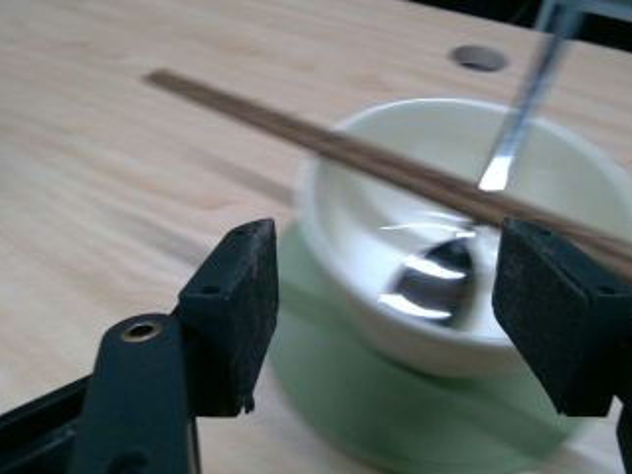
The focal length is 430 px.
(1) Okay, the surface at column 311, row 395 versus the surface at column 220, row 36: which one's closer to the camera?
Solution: The surface at column 311, row 395.
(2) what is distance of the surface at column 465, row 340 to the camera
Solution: Roughly 107 mm.
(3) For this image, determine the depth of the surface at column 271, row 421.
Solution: Somewhere near 167 mm.
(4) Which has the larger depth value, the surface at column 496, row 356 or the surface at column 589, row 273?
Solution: The surface at column 496, row 356 lies farther out.
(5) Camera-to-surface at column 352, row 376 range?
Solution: Looks like 173 mm.
